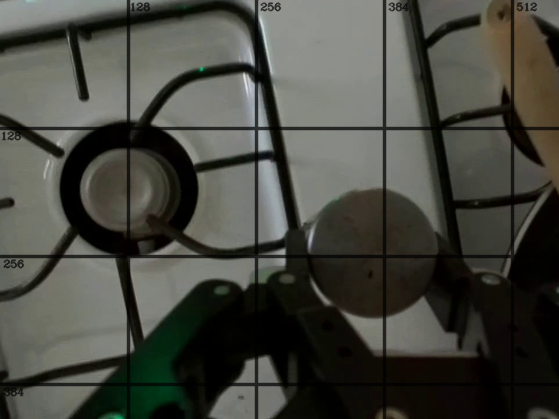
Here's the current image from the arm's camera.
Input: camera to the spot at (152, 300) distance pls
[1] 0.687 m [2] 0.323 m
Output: 2
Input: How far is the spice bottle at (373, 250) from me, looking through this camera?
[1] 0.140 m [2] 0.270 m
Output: 1
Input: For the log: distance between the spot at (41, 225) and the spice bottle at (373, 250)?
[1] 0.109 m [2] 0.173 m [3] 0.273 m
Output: 3
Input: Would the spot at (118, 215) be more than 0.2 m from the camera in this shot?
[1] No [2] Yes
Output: 2
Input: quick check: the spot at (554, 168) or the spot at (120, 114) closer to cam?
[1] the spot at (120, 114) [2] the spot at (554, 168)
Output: 2
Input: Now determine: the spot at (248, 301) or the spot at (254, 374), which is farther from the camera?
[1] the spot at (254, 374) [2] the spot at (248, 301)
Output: 1
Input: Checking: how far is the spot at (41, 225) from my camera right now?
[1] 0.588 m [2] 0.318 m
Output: 2
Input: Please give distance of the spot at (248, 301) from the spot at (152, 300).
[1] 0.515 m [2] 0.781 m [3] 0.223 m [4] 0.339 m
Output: 3
